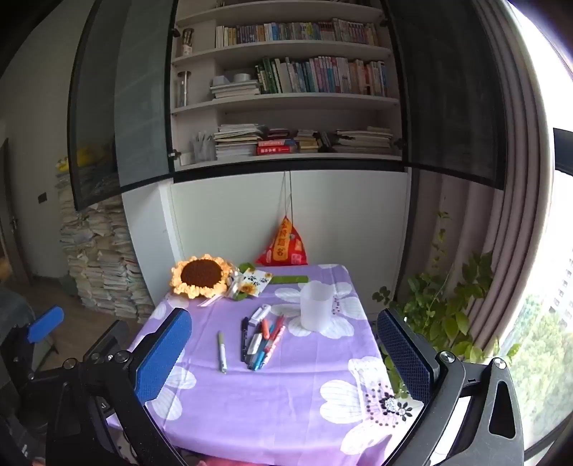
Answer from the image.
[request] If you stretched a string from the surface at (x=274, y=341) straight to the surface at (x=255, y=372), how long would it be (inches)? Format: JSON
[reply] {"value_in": 3.5}
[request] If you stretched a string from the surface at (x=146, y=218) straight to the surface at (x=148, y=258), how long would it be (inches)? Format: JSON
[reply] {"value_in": 8.2}
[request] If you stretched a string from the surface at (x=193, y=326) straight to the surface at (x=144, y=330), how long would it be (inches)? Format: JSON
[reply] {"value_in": 5.7}
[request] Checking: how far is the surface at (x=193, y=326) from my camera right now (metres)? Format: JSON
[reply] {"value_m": 0.506}
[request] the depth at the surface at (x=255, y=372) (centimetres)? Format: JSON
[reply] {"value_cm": 38.1}
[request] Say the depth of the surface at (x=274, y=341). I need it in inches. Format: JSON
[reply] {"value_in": 17.8}
